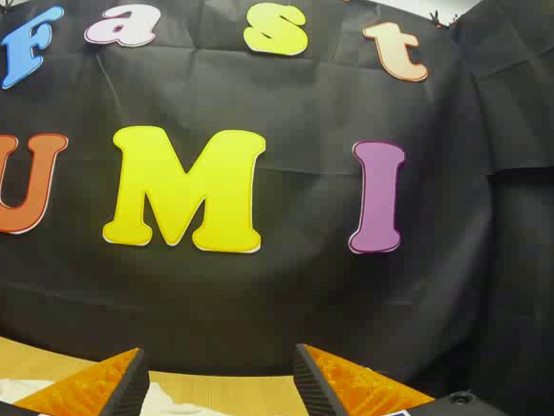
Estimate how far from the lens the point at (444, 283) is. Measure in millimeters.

about 750 mm

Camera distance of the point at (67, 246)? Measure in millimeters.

about 579 mm

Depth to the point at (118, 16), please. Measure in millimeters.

about 662 mm

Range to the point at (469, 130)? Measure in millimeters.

about 831 mm

